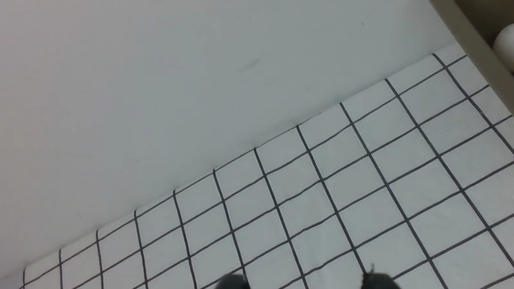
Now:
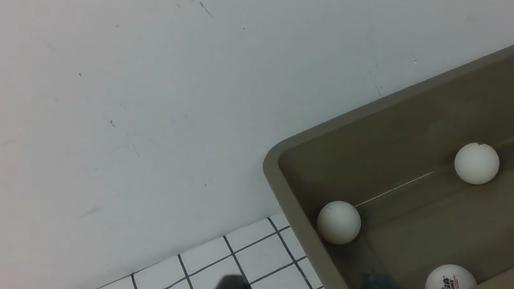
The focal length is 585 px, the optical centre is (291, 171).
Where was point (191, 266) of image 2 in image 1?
[354, 113]
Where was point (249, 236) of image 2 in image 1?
[413, 76]
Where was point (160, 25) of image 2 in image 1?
out of view
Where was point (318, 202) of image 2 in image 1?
[493, 27]
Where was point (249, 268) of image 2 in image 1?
[417, 109]
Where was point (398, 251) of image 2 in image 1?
out of view
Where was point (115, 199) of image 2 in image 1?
[272, 48]
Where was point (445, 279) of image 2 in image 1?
out of view
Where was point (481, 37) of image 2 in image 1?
out of view
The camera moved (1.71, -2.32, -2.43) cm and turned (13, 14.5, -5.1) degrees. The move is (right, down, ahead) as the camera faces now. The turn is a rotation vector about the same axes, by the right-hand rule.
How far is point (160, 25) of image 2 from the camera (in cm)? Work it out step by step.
In image 1: out of view, so can't triangulate
Depth ≈ 44.3 cm
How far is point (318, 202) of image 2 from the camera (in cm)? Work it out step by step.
In image 1: (493, 27)
Lens distortion: small
Without the rotation = (493, 27) rotated by (-13, -14.5, 5.1) degrees = (339, 178)
Shift in y = 178 - 202 = -24 px
Pixels from centre = 178 - 171 = 7 px
Depth = (focal length * move down - pixels from centre * move ahead) / shift = (585 * (-2.32) - 7 * (-2.43)) / (-24) = (-1357.2 - (-17.01)) / (-24) = -1340.19 / (-24) = 55.8 cm
